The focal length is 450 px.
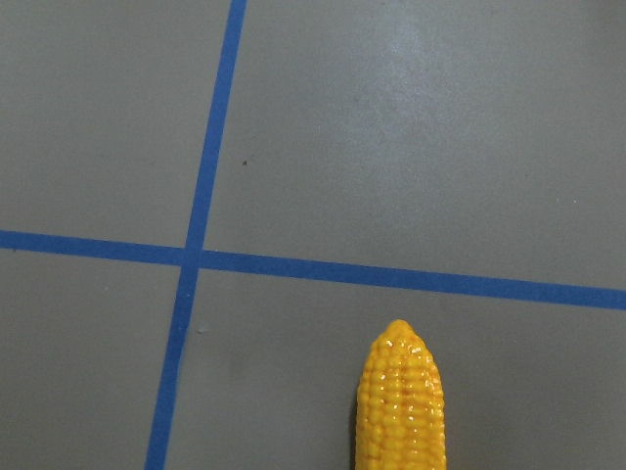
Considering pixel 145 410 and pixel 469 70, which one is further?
pixel 469 70

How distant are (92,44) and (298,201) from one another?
161mm

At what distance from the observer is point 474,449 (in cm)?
21.5

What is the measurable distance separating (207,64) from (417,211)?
14.9 centimetres

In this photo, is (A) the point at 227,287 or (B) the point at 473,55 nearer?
(A) the point at 227,287

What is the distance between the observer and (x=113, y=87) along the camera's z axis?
10.45 inches

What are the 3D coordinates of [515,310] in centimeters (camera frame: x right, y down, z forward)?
(10.2, 3.9, 22.8)

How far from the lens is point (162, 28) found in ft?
0.894

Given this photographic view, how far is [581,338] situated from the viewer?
224mm

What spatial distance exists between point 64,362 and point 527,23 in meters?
0.318

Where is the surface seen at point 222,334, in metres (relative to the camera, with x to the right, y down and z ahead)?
(-0.047, 0.052, 0.232)

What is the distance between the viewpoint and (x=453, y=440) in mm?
216

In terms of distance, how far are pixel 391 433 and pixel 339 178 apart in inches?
5.08

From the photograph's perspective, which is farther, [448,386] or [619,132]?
[619,132]

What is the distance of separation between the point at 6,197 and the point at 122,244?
0.246 ft

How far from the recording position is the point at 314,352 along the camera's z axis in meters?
0.228

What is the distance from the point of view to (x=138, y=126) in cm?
25.9

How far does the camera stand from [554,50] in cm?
25.7

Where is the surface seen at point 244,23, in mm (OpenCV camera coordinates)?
(-42, -126, 271)

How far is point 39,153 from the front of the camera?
0.258 meters

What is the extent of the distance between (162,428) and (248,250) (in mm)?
98
